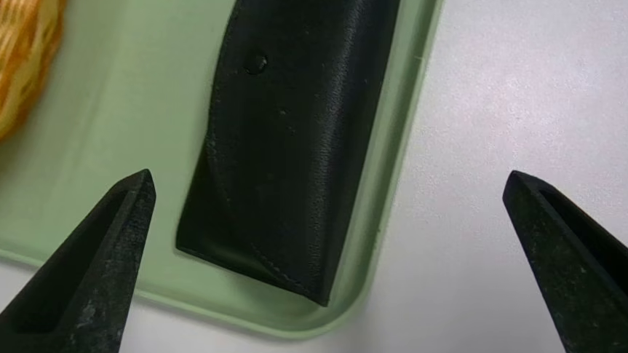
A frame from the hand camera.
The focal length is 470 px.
**Which of these two is further from the camera: pixel (314, 155), pixel (378, 288)?**
pixel (378, 288)

**What distance is pixel (485, 319) from the camera at?**
approximately 0.207 m

**From the camera's point of view, which is nearer: pixel (597, 278) or pixel (183, 236)?**
pixel (597, 278)

**between pixel (264, 145) and pixel (415, 258) which is further from camera**
pixel (415, 258)

**What's the distance between pixel (415, 258) and pixel (378, 288)?**
approximately 0.022 m

**How distant is pixel (183, 236) from pixel (314, 155)?**
approximately 0.071 m

**Determine the distance from pixel (485, 319) to pixel (264, 145).**
approximately 0.124 m

